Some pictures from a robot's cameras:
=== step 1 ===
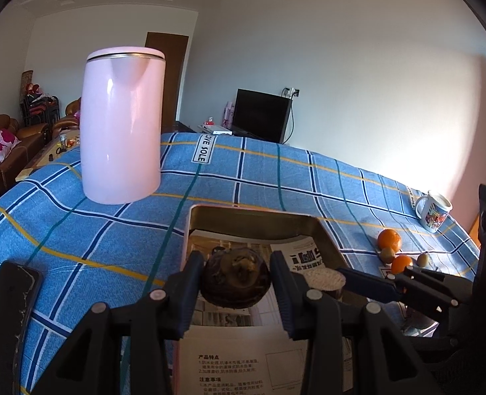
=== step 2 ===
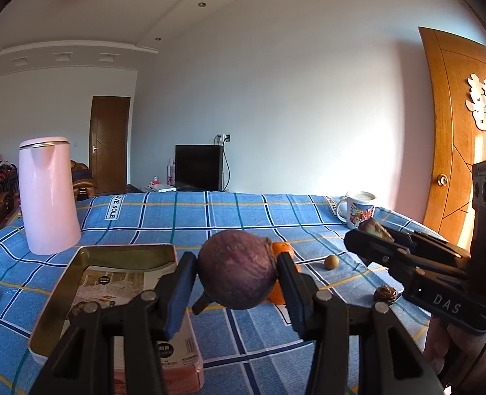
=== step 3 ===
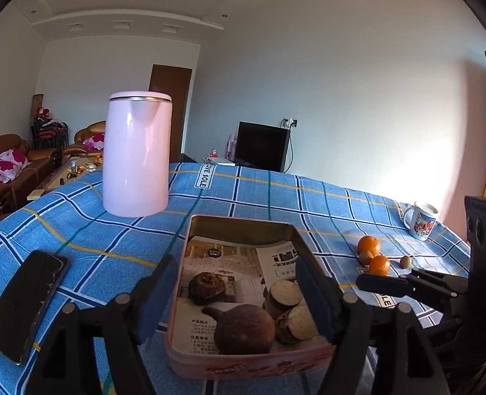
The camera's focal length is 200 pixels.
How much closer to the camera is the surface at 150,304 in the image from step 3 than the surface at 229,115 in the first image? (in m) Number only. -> 2.196
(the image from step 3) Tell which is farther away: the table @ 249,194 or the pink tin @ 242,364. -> table
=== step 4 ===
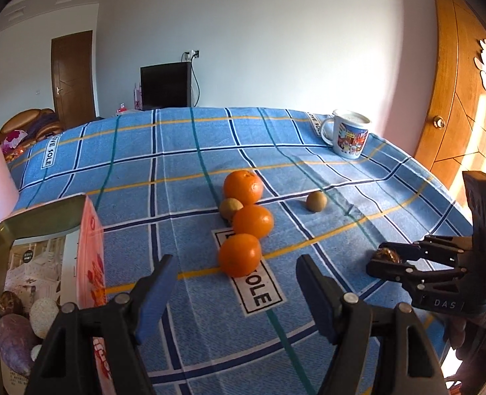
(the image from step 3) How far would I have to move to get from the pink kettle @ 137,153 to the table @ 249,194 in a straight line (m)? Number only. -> 0.260
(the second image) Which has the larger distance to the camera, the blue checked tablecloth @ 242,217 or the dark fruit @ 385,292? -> blue checked tablecloth
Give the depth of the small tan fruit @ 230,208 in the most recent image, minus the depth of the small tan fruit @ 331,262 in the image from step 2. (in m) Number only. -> -0.101
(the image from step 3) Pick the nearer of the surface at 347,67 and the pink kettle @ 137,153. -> pink kettle @ 137,153
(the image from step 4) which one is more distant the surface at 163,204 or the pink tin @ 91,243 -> surface at 163,204
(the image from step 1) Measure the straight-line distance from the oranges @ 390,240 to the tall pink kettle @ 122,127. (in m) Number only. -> 0.422
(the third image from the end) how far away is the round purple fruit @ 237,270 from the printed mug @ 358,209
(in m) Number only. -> 0.502
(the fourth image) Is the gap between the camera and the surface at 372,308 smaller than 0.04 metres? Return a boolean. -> false
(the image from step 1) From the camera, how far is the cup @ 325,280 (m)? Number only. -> 0.126
